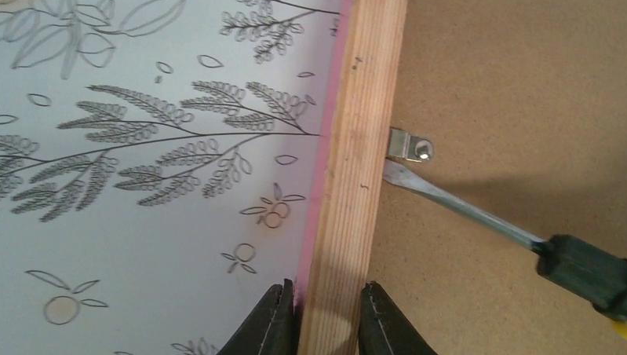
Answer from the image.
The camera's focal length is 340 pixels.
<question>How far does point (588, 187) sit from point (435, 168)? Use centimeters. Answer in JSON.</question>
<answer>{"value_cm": 5.9}</answer>
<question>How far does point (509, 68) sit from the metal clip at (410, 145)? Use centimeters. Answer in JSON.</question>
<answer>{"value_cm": 4.8}</answer>
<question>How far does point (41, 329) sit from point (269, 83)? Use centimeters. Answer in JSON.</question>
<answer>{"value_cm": 9.4}</answer>
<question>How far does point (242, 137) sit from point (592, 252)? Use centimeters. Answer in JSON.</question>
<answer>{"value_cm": 9.4}</answer>
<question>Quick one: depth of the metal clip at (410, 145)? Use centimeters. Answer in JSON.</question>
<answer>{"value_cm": 10.0}</answer>
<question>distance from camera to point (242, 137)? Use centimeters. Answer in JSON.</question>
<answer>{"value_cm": 10.3}</answer>
